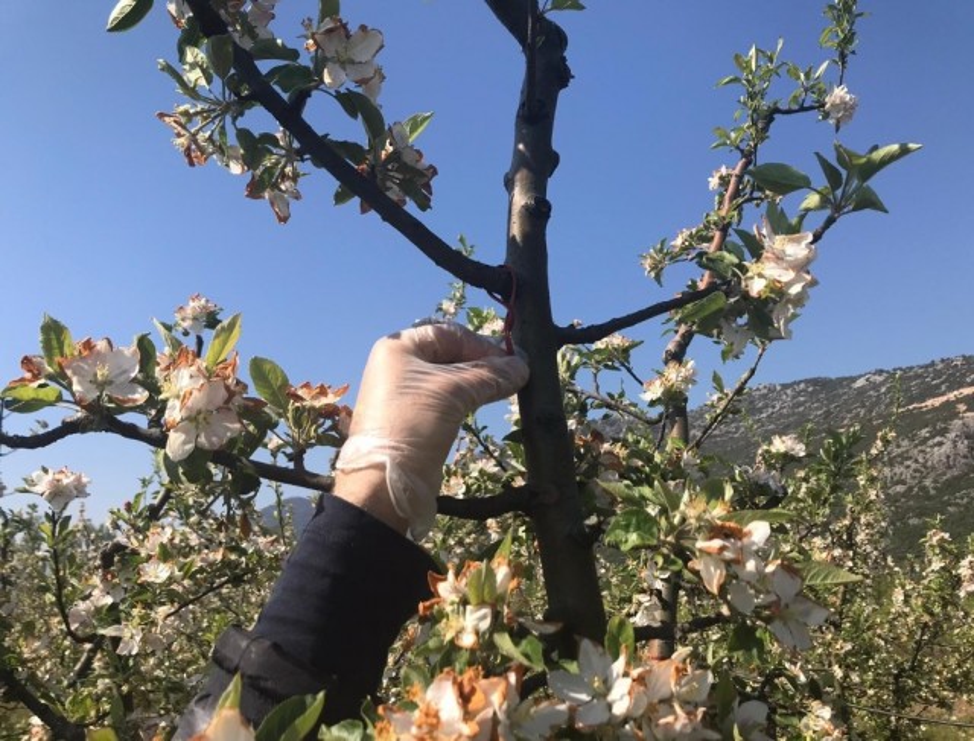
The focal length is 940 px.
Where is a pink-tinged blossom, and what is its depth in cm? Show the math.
Location: (104, 373)
Endpoints: (63, 358), (148, 393)
Size in the image = sqrt((148 - 63)^2 + (393 - 358)^2) = 92 px
Real size ≈ 6.5 cm
Depth = focal length * real size / size in the image = 940 * 6.5 / 92 = 66.4 cm
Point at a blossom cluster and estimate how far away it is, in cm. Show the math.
Location: (757, 581)
Endpoints: (708, 533), (810, 635)
Size in the image = sqrt((810 - 708)^2 + (635 - 533)^2) = 144 px
Real size ≈ 8.8 cm
Depth = focal length * real size / size in the image = 940 * 8.8 / 144 = 57.4 cm
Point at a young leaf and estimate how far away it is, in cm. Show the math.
Location: (779, 178)
Endpoints: (748, 172), (810, 183)
Size in the image = sqrt((810 - 748)^2 + (183 - 172)^2) = 63 px
Real size ≈ 4.9 cm
Depth = focal length * real size / size in the image = 940 * 4.9 / 63 = 73.1 cm
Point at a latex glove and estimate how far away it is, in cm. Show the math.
Location: (423, 410)
Endpoints: (385, 483), (467, 330)
Size in the image = sqrt((467 - 385)^2 + (483 - 330)^2) = 174 px
Real size ≈ 12.3 cm
Depth = focal length * real size / size in the image = 940 * 12.3 / 174 = 66.4 cm
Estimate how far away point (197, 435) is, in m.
0.646
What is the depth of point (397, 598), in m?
0.596
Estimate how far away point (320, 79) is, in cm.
75.0
